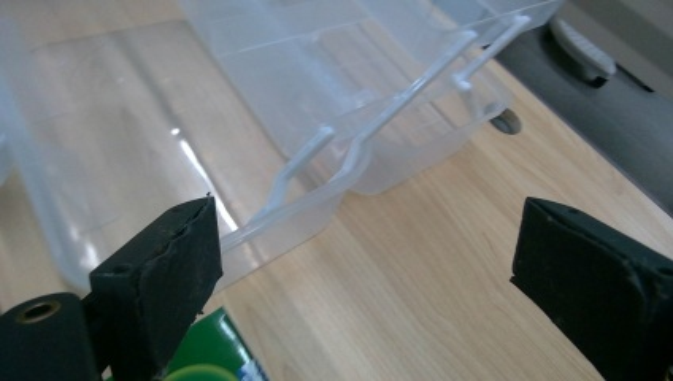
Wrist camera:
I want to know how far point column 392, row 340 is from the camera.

272 mm, roughly.

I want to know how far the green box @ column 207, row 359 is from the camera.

174 mm, roughly.

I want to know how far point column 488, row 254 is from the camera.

331 mm, roughly.

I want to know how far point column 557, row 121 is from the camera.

461 mm, roughly.

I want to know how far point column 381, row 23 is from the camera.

477 mm, roughly.

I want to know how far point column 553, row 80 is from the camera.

1566 mm, roughly.

